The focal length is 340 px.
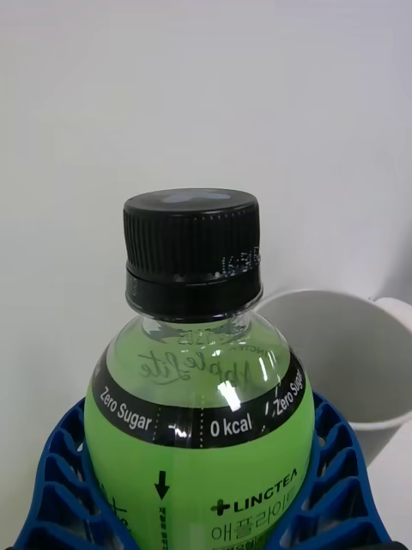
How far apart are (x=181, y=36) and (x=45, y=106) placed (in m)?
0.121

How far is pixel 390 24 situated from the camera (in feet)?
1.284

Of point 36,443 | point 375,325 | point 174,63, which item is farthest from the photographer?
point 375,325

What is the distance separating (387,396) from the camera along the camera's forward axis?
1.306ft

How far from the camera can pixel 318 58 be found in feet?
1.134

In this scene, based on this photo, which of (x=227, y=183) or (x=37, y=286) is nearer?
(x=37, y=286)

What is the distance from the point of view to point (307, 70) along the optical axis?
0.343 m

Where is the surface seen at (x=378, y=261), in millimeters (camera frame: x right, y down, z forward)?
(350, -30, 674)

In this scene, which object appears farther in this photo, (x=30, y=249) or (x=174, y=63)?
(x=174, y=63)

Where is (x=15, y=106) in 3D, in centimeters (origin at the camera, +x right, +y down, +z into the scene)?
(-11.5, -10.3, 20.3)

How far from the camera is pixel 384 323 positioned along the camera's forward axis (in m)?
0.423

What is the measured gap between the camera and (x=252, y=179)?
350mm

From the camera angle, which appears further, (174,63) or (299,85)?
(299,85)

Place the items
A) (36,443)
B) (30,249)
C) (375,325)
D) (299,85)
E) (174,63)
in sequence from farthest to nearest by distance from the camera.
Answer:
1. (375,325)
2. (299,85)
3. (36,443)
4. (174,63)
5. (30,249)

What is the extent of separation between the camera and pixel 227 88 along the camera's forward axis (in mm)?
296

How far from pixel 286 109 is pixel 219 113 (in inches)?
3.49

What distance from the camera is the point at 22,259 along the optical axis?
23.0 cm

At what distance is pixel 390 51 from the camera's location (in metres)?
0.410

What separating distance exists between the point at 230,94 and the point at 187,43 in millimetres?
56

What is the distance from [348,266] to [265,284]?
232mm

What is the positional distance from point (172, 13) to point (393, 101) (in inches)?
14.00

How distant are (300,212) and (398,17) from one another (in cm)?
25.0

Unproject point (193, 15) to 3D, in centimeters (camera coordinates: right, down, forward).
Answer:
(-0.9, -19.8, 25.4)
